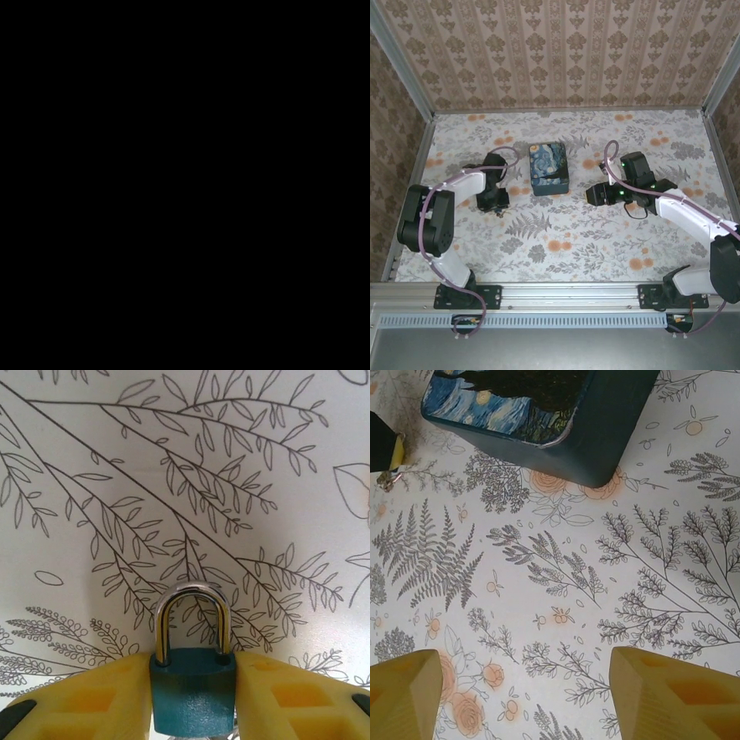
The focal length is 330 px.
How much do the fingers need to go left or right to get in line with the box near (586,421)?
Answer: 1.3 in to the right
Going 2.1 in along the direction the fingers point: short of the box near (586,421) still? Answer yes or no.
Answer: yes
